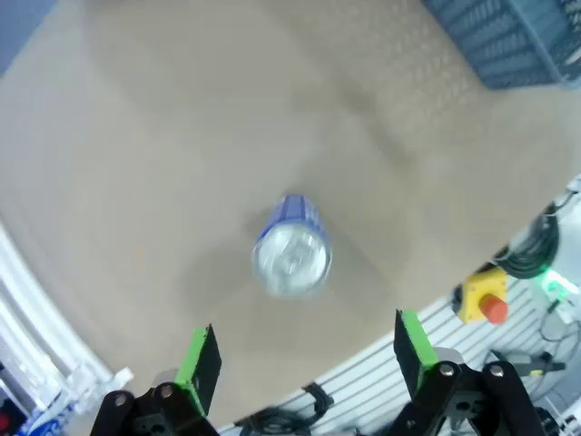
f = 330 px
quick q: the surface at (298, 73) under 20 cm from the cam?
no
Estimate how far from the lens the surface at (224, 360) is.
roughly 37.7 cm
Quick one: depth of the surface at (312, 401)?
roughly 54.9 cm
